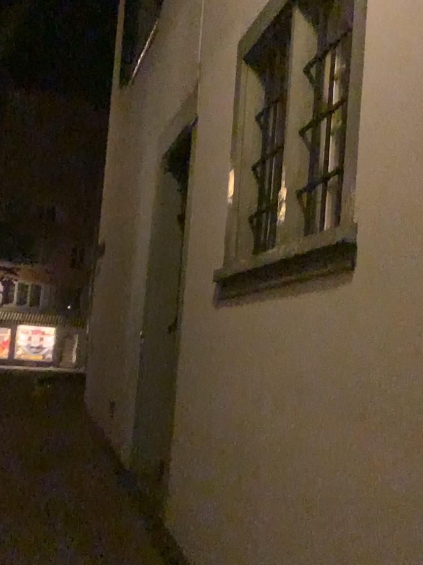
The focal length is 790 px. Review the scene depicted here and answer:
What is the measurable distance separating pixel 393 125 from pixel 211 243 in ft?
8.09

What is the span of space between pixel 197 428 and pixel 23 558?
1383 millimetres

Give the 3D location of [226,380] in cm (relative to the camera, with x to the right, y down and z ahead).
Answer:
(8, 51, 409)

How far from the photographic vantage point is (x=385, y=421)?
7.49 feet

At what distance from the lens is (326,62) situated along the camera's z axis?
130 inches

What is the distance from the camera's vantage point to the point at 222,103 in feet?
15.8

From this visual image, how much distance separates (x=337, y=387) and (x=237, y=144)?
2218 millimetres

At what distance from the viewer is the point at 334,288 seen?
2783mm

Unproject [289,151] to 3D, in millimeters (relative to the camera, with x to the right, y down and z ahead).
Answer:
(370, -621, 3717)

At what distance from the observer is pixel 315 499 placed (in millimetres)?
2737

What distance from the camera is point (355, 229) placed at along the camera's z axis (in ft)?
8.65

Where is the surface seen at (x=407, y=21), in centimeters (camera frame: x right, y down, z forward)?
(60, -80, 240)

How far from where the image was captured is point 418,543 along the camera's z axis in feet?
6.62

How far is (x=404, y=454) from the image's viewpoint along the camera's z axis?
7.05 ft

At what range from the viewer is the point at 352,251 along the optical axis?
2.65 metres
